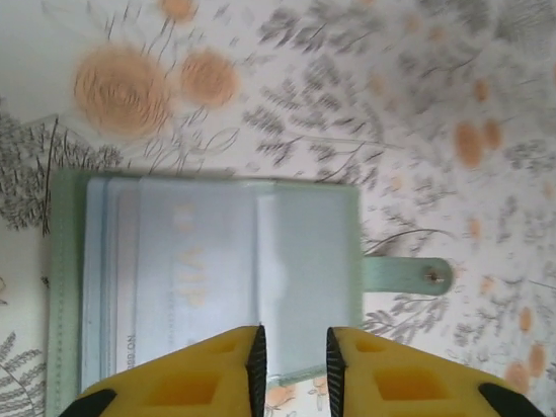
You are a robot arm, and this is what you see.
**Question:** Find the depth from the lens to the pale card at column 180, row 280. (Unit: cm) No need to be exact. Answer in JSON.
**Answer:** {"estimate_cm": 17}

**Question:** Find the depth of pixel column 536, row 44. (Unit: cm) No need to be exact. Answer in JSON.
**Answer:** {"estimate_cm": 39}

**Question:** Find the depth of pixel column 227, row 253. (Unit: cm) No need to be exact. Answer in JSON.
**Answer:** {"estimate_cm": 18}

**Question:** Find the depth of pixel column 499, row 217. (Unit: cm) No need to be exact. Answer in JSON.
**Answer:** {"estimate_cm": 33}

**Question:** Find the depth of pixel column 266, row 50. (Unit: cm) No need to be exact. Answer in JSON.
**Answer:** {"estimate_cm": 22}

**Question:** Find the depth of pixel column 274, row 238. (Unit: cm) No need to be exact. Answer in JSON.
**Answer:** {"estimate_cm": 20}

